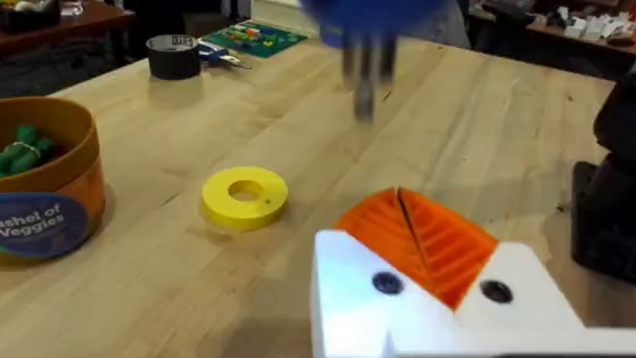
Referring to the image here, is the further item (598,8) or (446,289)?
(598,8)

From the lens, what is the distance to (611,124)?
1.265ft

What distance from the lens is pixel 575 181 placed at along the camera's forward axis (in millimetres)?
505

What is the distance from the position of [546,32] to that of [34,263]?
187.7cm

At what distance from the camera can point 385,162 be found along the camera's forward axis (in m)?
0.526

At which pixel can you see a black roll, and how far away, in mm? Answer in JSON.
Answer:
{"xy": [174, 55], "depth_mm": 655}

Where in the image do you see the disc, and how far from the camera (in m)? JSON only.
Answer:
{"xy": [245, 195], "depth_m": 0.442}

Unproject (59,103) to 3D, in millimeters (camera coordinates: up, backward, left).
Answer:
(72, -384, 246)

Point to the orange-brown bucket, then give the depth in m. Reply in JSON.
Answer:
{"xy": [19, 193], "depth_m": 0.292}

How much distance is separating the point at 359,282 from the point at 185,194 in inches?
14.13

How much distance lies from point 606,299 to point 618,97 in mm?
177

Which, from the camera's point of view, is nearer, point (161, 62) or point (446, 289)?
point (446, 289)

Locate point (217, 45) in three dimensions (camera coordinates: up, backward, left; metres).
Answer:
(0.267, -0.820, 0.202)

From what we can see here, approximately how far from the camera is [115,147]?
50.1 cm

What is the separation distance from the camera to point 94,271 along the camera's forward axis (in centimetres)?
34.5

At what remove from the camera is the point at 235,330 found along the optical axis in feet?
1.033

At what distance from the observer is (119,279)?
34.1 centimetres

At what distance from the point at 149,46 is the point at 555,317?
2.312 feet

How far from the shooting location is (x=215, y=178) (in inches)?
17.44

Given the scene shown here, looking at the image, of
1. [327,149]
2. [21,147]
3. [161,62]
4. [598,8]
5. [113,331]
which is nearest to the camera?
[113,331]
